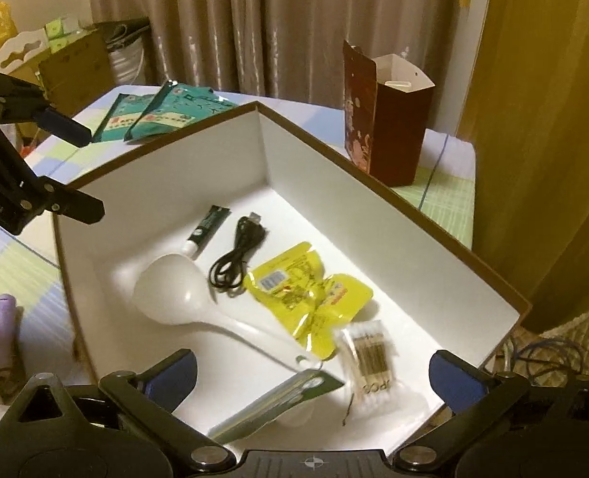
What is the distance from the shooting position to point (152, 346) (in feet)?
0.966

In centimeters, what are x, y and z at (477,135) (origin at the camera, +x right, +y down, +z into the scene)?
(26.6, -15.8, 45.5)

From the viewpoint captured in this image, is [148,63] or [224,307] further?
[148,63]

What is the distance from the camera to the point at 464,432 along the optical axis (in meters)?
0.058

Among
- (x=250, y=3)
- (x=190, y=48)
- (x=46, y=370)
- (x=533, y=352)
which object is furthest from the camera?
(x=190, y=48)

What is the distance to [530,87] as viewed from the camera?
0.353 m

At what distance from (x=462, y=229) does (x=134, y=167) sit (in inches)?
14.39

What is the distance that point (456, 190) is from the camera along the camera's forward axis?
42.4 cm

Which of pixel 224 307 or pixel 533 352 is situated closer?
pixel 224 307

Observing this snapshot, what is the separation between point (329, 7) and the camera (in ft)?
3.337

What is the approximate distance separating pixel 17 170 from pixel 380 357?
281mm

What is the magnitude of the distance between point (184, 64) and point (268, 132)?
4.141ft

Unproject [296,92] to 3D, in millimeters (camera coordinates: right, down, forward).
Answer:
(3, -589, 1325)

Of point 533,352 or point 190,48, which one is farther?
point 190,48

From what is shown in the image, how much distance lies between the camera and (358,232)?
12.57 inches

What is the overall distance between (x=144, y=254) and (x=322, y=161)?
220 millimetres

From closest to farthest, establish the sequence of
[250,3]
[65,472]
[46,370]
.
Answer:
1. [65,472]
2. [46,370]
3. [250,3]

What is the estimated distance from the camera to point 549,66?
31.8 centimetres

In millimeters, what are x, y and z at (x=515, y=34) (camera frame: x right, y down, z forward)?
(265, -262, 317)

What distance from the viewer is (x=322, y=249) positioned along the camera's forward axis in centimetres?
36.6

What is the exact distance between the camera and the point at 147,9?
1.192m

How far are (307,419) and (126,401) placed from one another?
21.5 centimetres

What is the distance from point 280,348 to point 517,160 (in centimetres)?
42.7
